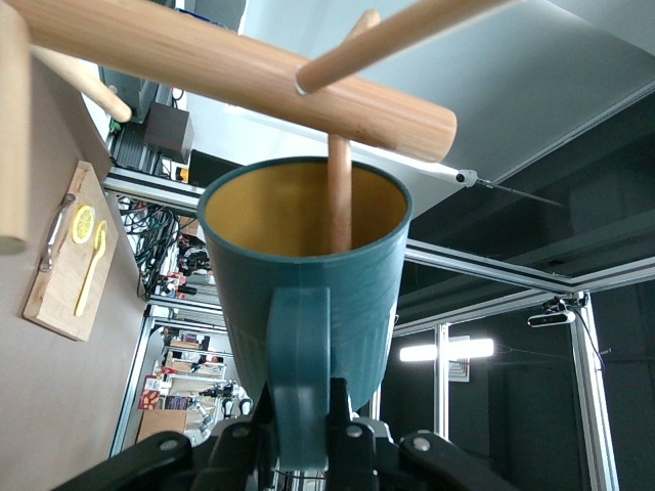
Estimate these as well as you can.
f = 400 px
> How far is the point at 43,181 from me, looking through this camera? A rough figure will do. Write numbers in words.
Forty-nine centimetres.
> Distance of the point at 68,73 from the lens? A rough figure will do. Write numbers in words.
Seventeen centimetres.
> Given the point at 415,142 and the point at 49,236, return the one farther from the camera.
The point at 49,236.
